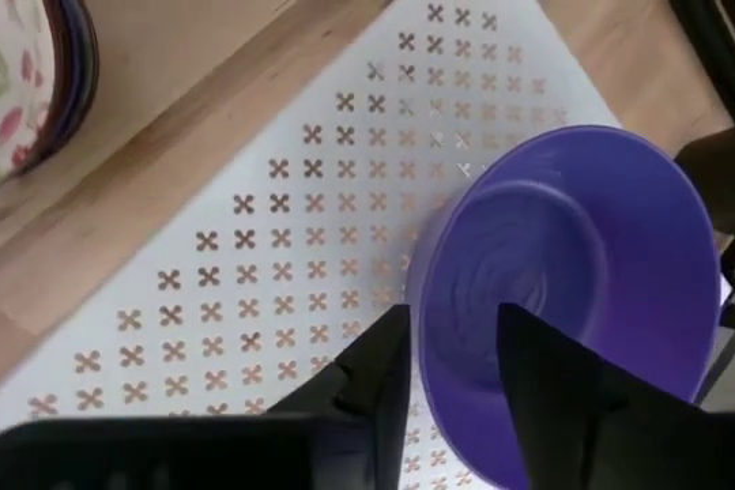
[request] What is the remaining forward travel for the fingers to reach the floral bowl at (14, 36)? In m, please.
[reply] Still 0.075m.
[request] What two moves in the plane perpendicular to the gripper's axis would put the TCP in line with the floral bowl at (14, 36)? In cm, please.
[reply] It's 15.2cm left and 7.1cm up.
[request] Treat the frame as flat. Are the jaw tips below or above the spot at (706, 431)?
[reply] The jaw tips appear above the spot at (706, 431) in the frame.
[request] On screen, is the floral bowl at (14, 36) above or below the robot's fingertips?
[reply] The floral bowl at (14, 36) appears above the robot's fingertips in the picture.
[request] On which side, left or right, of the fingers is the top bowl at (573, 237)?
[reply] I'd say right.
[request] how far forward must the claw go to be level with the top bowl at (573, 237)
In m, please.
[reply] About 0.079m.
